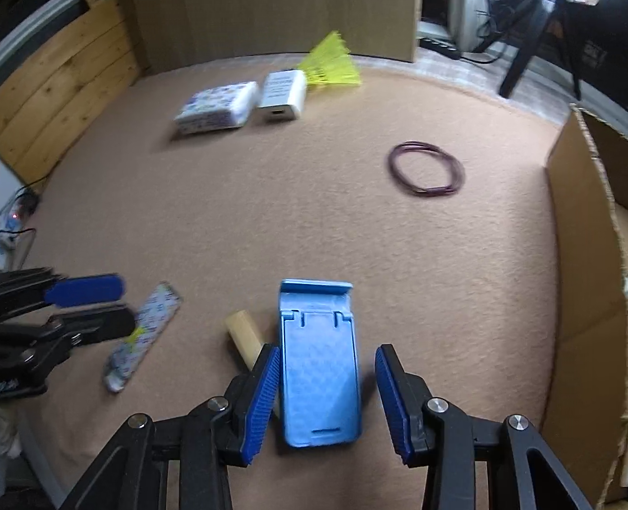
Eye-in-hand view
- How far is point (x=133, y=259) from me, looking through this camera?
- 7.5 inches.
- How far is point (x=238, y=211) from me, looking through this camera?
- 7.4 inches.
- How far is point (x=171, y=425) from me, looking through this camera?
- 2.7 inches.
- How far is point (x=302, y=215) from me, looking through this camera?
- 6.9 inches.
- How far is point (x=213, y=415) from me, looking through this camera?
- 2.7 inches.
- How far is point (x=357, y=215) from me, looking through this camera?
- 6.6 inches.
